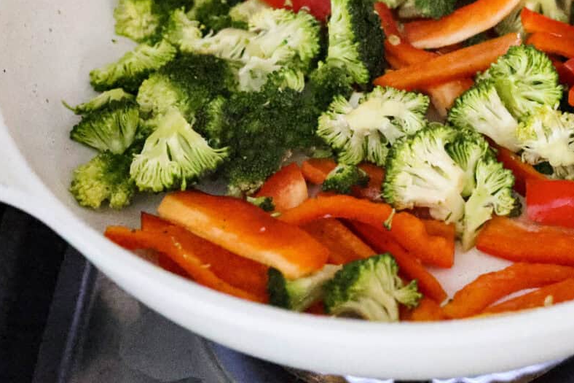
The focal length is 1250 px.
[request] How long is the broccoli floret at (371, 123) at its longest point? A rough figure will do.
[reply] 0.04 meters.
[request] What's the camera depth reading for the sliced bell pepper at (557, 247)? A rough figure will do.
[reply] 0.39 meters.
